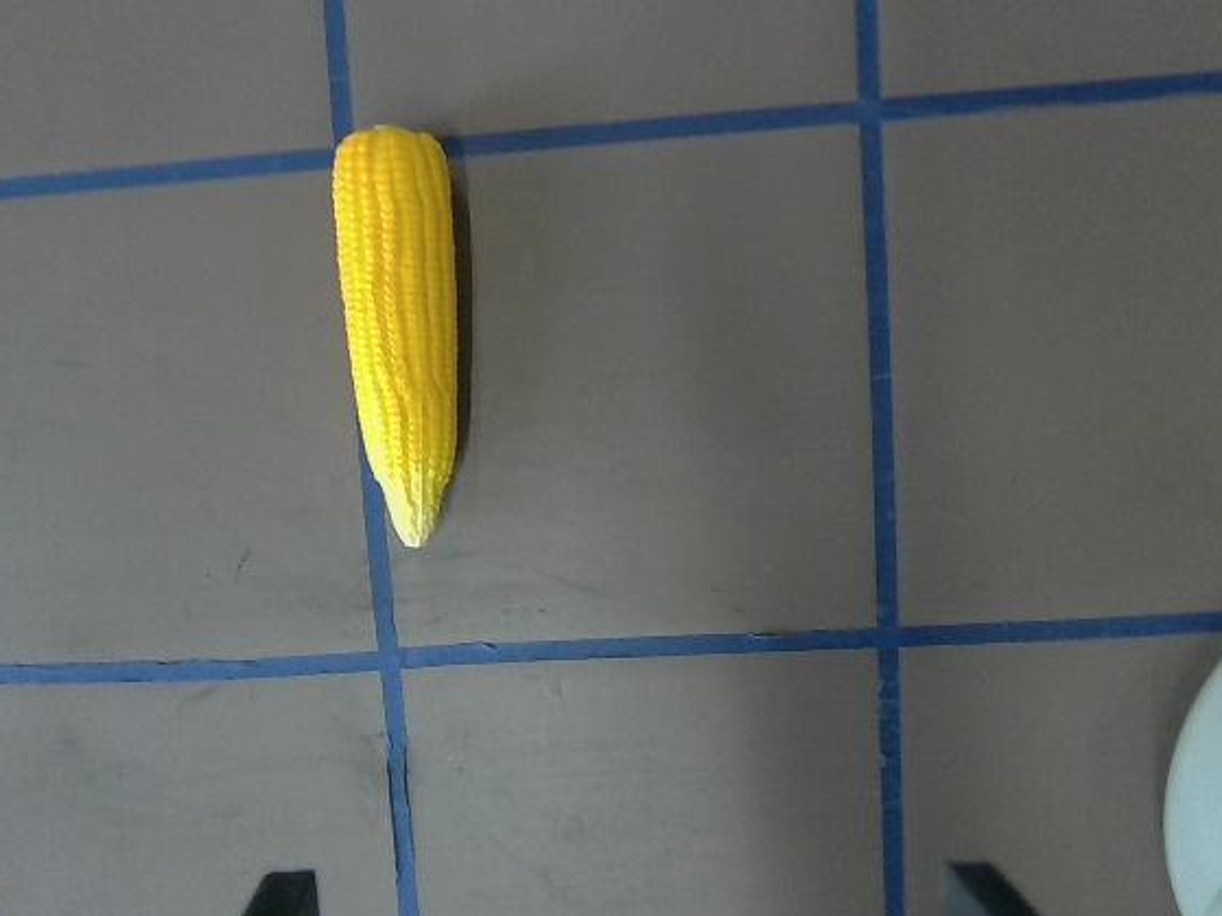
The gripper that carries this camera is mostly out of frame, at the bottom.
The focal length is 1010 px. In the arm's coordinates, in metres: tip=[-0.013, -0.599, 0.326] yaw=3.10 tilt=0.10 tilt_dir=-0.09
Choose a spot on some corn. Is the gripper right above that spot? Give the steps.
Corn: pixel (392, 195)
Spot straight below the gripper: (633, 579)
Offset right in the image ≈ -0.101 m
Offset up in the image ≈ 0.172 m
Image right, in the arm's axes = (cos(yaw), sin(yaw)) = (cos(3.10), sin(3.10)) = (-0.999, 0.042)
Image up, in the arm's axes = (-sin(yaw), cos(yaw)) = (-0.042, -0.999)
Move = offset right · image right + offset up · image up = -0.101 · (-0.999, 0.042) + 0.172 · (-0.042, -0.999) = (0.094, -0.176) m
Target = tip + move = (-0.013, -0.599) + (0.094, -0.176) = (0.081, -0.775) m
Length of the move = √(0.094² + (-0.176)²) = 0.200 m
Lined up (within 0.02 m)? 0.200 ≥ 0.02, so no
